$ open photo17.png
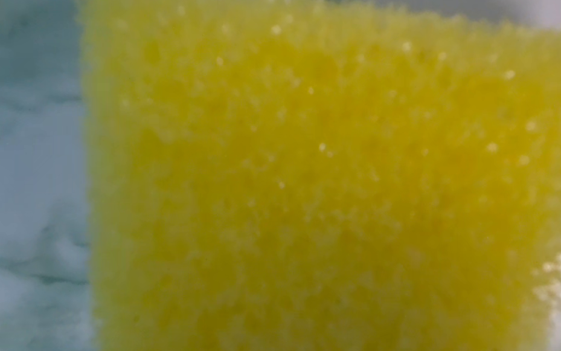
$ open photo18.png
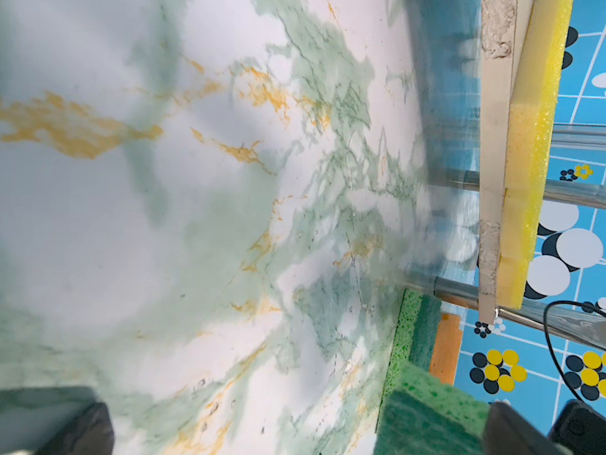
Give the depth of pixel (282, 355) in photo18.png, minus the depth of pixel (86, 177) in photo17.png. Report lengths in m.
0.097 meters

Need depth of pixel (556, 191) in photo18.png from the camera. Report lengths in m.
around 0.474 meters

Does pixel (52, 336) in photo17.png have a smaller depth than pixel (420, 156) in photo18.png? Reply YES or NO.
YES

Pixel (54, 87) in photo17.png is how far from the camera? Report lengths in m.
around 0.074 meters

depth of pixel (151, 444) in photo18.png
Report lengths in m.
around 0.115 meters

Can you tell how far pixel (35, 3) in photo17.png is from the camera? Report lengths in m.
around 0.070 meters

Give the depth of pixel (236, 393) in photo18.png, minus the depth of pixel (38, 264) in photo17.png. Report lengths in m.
0.066 meters

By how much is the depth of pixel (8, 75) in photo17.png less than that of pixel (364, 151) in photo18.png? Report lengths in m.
0.143 meters

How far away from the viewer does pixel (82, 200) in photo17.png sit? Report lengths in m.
around 0.079 meters

